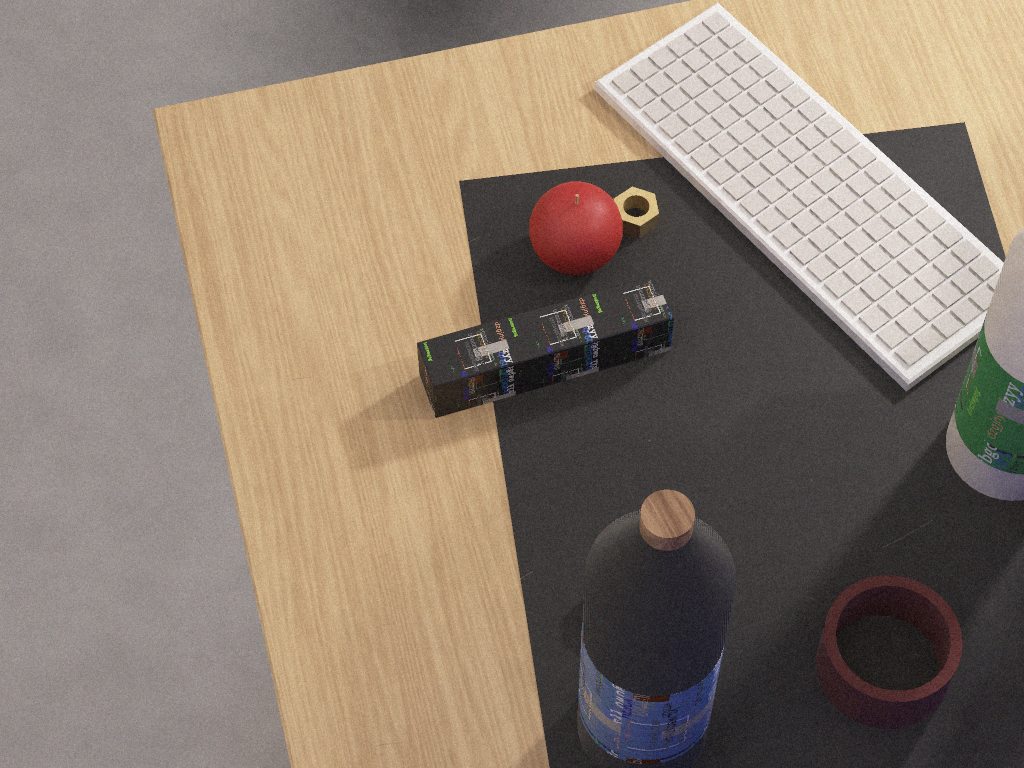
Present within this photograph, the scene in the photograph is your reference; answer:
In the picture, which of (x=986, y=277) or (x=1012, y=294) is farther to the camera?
(x=986, y=277)

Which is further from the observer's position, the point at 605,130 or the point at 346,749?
the point at 605,130

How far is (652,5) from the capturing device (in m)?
2.65

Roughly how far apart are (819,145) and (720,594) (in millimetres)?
554

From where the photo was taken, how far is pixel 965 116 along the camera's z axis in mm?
1727

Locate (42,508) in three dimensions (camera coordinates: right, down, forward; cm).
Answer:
(-49.7, 13.2, 230.4)

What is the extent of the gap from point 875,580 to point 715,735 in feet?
0.49

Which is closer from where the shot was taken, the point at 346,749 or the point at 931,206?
the point at 346,749

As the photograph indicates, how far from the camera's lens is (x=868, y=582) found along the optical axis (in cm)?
146.8

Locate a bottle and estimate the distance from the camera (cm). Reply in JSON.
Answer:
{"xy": [652, 635], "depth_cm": 124.4}

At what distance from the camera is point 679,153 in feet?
5.55

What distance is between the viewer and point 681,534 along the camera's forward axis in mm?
1194

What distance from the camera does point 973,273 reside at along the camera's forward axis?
5.362 ft

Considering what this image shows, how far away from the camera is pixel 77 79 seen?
2.60 metres

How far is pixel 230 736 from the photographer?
217.3 cm

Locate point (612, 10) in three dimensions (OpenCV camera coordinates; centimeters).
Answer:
(12.2, -45.4, 264.3)

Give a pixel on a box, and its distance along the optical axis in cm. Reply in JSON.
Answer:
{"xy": [545, 346], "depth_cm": 156.7}

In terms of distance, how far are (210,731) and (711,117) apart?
859 millimetres

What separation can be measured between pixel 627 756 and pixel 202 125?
0.64 metres
